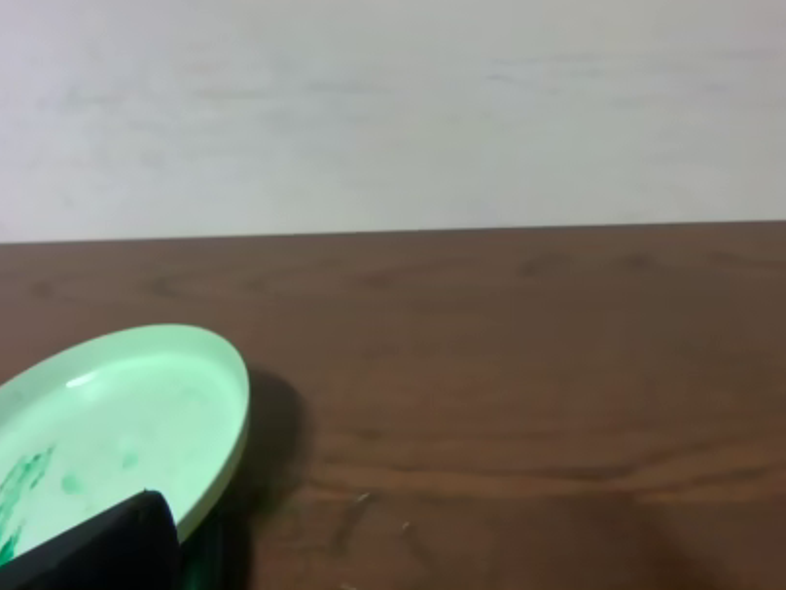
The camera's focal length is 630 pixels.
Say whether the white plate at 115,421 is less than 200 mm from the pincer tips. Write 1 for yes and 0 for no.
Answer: 0
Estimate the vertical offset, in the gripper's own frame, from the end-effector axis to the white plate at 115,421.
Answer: 131 mm down
